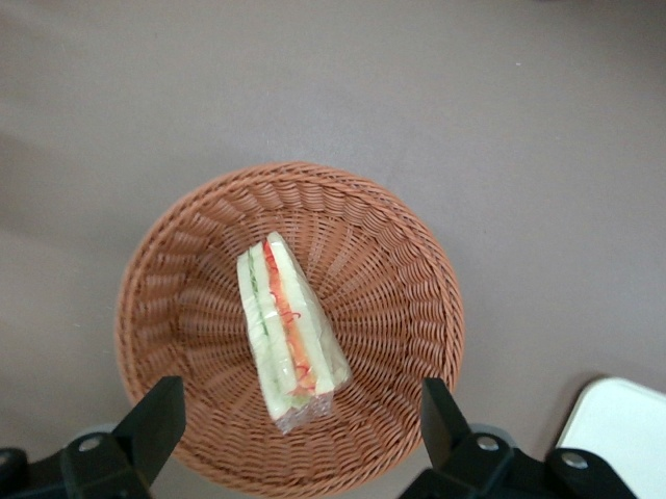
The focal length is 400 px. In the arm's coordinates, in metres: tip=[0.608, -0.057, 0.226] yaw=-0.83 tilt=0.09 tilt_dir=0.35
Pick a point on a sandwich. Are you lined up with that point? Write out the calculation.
Sandwich: at (286, 333)
Where the gripper would land: (311, 310)
Offset right in the image: about -0.018 m
Offset up in the image: about -0.014 m
Image right, in the arm's axes = (cos(yaw), sin(yaw)) = (cos(-0.83), sin(-0.83)) = (0.675, -0.738)
Image up, in the arm's axes = (-sin(yaw), cos(yaw)) = (0.738, 0.675)
Move = offset right * image right + offset up * image up = -0.018 * (0.675, -0.738) + (-0.014) * (0.738, 0.675) = (-0.022, 0.004) m
Goal = tip + move = (0.608, -0.057) + (-0.022, 0.004) = (0.586, -0.053) m
Distance to move = sqrt((-0.022)^2 + 0.004^2) = 0.022 m
Lined up (within 0.02 m)? 0.022 >= 0.02, so no
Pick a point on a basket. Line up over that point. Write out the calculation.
Basket: at (406, 270)
Where the gripper would land: (311, 310)
Offset right in the image: about 0.085 m
Offset up in the image: about 0.020 m
Image right, in the arm's axes = (cos(yaw), sin(yaw)) = (cos(-0.83), sin(-0.83)) = (0.675, -0.738)
Image up, in the arm's axes = (-sin(yaw), cos(yaw)) = (0.738, 0.675)
Move = offset right * image right + offset up * image up = 0.085 * (0.675, -0.738) + 0.020 * (0.738, 0.675) = (0.072, -0.049) m
Goal = tip + move = (0.608, -0.057) + (0.072, -0.049) = (0.680, -0.106) m
Distance to move = sqrt(0.072^2 + (-0.049)^2) = 0.087 m
Lined up before moving (within 0.02 m)? 0.087 >= 0.02, so no
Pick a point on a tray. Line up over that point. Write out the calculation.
Tray: at (619, 426)
Where the gripper would land: (311, 310)
Offset right in the image: about 0.313 m
Offset up in the image: about -0.148 m
Image right, in the arm's axes = (cos(yaw), sin(yaw)) = (cos(-0.83), sin(-0.83)) = (0.675, -0.738)
Image up, in the arm's axes = (-sin(yaw), cos(yaw)) = (0.738, 0.675)
Move = offset right * image right + offset up * image up = 0.313 * (0.675, -0.738) + (-0.148) * (0.738, 0.675) = (0.102, -0.331) m
Goal = tip + move = (0.608, -0.057) + (0.102, -0.331) = (0.710, -0.388) m
Distance to move = sqrt(0.102^2 + (-0.331)^2) = 0.346 m
Lined up before moving (within 0.02 m)? 0.346 >= 0.02, so no
